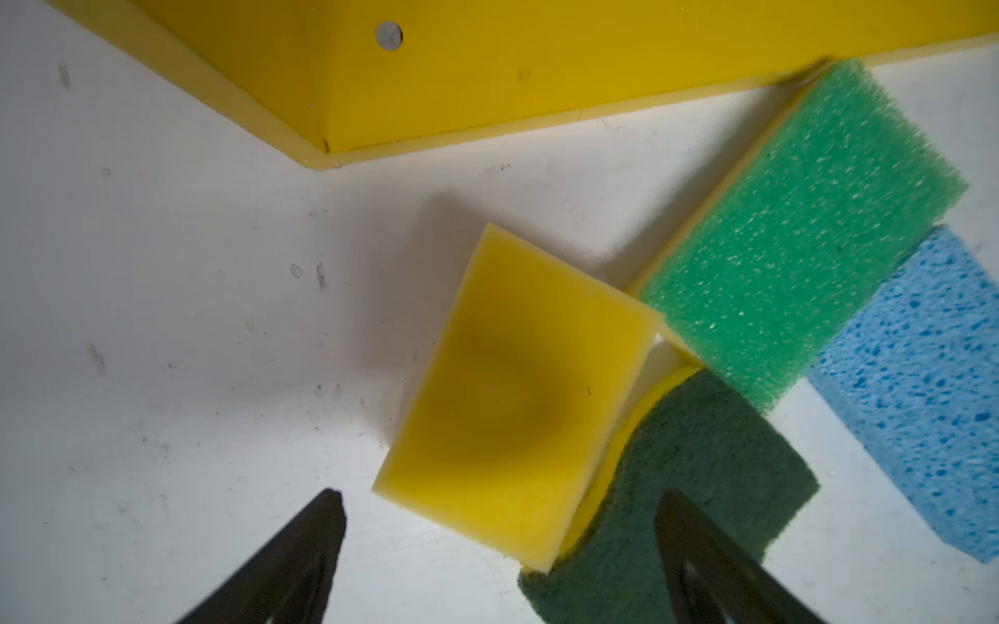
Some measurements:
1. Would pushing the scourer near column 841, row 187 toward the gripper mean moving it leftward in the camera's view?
yes
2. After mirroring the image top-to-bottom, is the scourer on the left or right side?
right
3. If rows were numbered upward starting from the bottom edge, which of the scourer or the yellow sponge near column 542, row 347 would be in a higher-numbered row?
the scourer
